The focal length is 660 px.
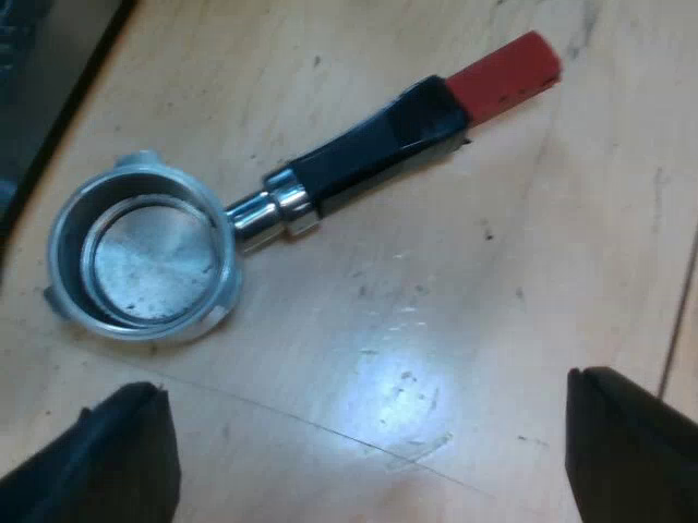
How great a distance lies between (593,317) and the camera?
0.261m

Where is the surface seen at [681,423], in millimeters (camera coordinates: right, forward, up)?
(45, 93, -20)

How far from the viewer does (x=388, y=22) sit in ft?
0.964

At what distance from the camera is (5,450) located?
0.751 feet

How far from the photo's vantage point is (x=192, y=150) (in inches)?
10.54

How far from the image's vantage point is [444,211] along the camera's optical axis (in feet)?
0.884

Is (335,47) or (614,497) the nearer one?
(614,497)

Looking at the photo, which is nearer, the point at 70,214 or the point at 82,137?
the point at 70,214

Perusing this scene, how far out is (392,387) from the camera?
0.247 m

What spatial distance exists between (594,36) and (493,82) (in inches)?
2.92

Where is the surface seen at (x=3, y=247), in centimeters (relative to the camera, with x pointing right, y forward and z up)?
(-13.2, 24.8, 1.1)

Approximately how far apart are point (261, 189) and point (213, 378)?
0.072 metres

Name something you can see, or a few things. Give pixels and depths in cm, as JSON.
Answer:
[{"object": "wooden table", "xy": [458, 326], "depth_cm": 25.6}]

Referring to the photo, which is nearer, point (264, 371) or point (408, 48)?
point (264, 371)

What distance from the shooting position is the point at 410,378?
248 mm

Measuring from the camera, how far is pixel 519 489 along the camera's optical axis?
23.9cm

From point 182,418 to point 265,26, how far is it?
169 millimetres

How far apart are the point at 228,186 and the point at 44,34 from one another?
0.081 meters
